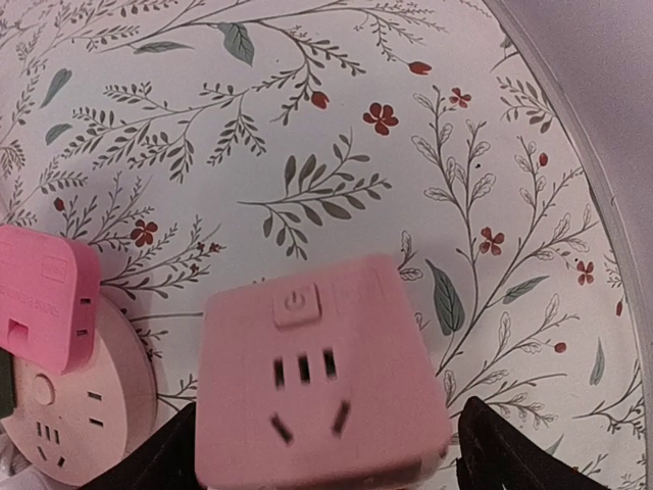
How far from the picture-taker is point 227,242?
0.498 ft

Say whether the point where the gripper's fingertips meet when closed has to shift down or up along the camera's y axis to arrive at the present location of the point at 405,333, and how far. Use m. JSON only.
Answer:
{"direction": "up", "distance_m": 0.030}

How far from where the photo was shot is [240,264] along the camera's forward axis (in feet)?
0.49

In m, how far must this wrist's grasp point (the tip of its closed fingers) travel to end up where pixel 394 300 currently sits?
0.04

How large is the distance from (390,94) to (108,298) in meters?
0.17

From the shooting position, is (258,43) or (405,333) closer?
(405,333)

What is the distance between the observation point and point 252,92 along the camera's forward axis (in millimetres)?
161

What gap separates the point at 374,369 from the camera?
0.259 feet

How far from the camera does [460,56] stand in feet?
0.54

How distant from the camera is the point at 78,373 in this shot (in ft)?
0.38

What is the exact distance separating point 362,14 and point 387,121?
0.07 meters

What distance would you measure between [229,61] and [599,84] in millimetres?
241

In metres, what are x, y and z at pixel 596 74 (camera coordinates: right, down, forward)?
(0.185, -0.117, 0.170)

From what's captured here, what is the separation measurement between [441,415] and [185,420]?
66mm

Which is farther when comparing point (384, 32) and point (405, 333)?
point (384, 32)

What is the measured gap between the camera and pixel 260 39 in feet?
0.54

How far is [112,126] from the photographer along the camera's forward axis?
160 millimetres

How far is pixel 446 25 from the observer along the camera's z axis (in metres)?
0.17

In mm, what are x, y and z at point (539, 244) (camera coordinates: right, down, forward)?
(106, 1, 152)

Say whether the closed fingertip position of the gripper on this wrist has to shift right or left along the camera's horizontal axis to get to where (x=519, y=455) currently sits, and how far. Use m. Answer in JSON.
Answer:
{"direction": "right", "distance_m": 0.041}

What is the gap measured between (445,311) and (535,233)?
62mm

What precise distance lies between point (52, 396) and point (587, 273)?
0.27m

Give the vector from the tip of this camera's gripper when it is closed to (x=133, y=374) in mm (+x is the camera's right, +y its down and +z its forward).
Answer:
(-85, 3, 33)

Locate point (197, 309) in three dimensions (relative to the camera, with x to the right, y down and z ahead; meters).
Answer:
(-0.059, 0.030, 0.148)
